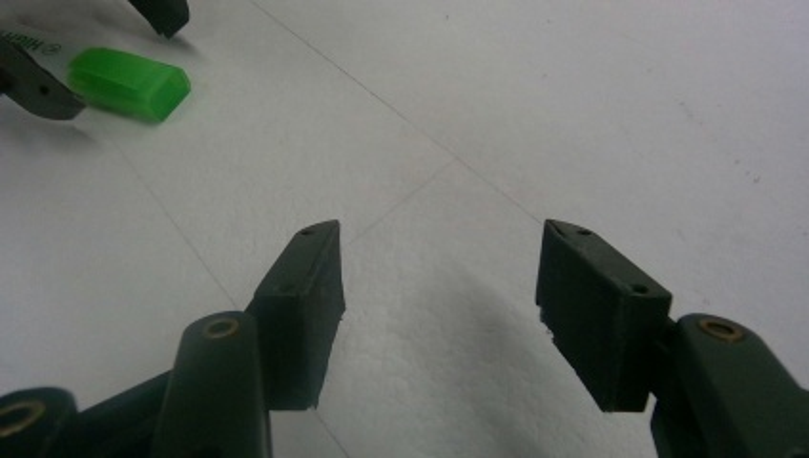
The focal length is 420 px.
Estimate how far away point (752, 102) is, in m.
0.17
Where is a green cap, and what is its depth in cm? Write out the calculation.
Position in the image: (138, 86)
Opposite edges: (120, 112), (135, 55)
Span in pixels = √((135 − 120)² + (112 − 55)²) = 59 px
Actual span ≈ 2.4 cm
Depth = focal length × actual span / span in pixels = 420 × 2.4 / 59 = 17.1 cm
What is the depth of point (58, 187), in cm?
15.2
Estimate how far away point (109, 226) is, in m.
0.14
